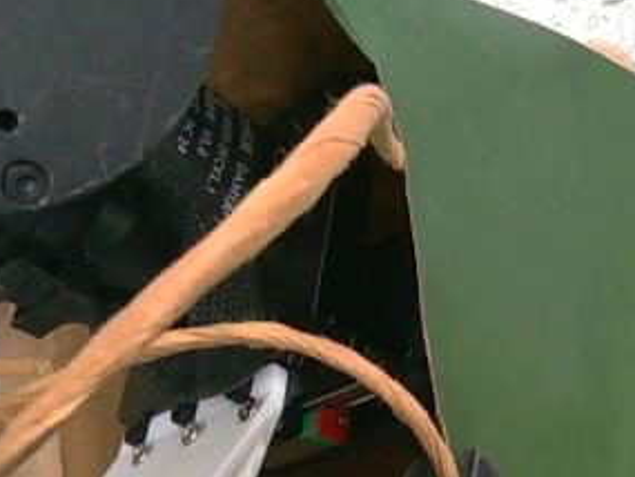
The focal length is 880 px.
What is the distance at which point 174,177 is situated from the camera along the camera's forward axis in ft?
0.57

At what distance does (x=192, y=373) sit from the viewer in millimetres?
187

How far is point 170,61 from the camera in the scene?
105 mm

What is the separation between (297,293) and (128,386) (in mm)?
62

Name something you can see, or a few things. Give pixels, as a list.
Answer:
- twisted tan paper-cord handle [235,335]

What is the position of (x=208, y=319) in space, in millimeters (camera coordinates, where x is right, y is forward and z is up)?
(-21, 180, -17)

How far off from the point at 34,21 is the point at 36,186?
1.7 cm

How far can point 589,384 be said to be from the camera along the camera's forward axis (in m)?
0.17

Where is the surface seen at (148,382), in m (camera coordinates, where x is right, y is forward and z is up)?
(-0.038, 0.207, -0.033)

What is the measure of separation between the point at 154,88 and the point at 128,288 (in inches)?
3.16

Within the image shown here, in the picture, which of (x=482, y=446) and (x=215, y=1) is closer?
(x=215, y=1)

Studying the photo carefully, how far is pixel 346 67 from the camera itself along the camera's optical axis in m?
0.21

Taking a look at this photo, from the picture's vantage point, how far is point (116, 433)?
0.23m

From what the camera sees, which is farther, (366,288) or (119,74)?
(366,288)

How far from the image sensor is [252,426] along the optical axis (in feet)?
0.55

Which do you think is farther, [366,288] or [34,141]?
[366,288]

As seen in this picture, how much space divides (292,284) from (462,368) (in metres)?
0.05

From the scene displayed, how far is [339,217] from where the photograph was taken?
0.608 ft
